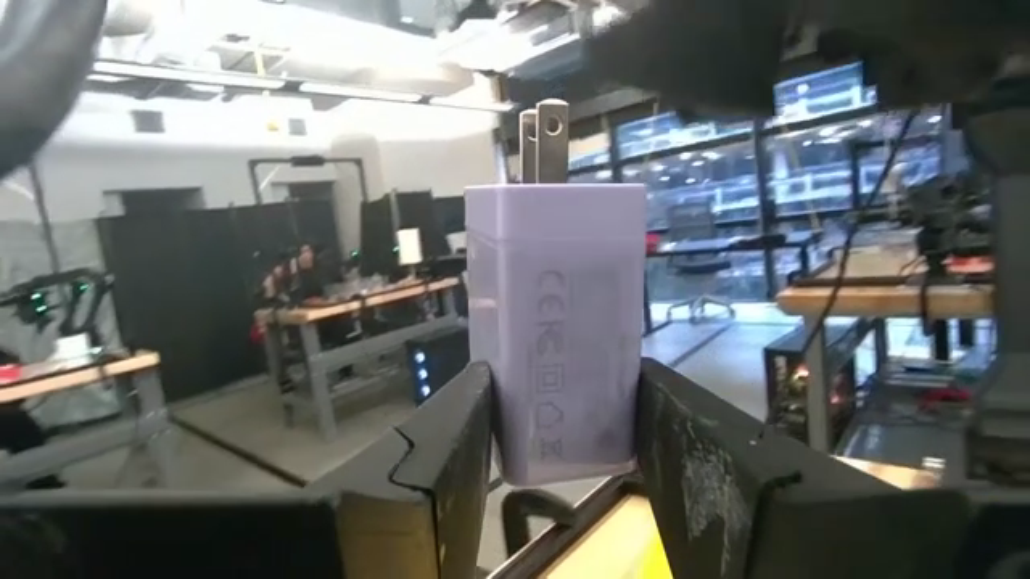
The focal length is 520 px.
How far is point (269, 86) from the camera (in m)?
4.181
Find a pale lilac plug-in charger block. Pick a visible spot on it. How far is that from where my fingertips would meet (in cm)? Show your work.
Where the fingertips would meet: at (566, 385), depth ≈ 11.0 cm
Pale lilac plug-in charger block: at (556, 324), depth ≈ 9.1 cm
Forward = object depth - fingertip depth = 9.1 - 11.0 = -1.9 cm
Right of the fingertips ≈ -0.4 cm
Down from the fingertips ≈ -1.4 cm
Distance = sqrt(forward^2 + right^2 + down^2) = sqrt((-1.9)^2 + (-0.4)^2 + (-1.4)^2) = 2.4 cm
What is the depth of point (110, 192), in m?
3.824
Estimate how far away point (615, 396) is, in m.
0.095
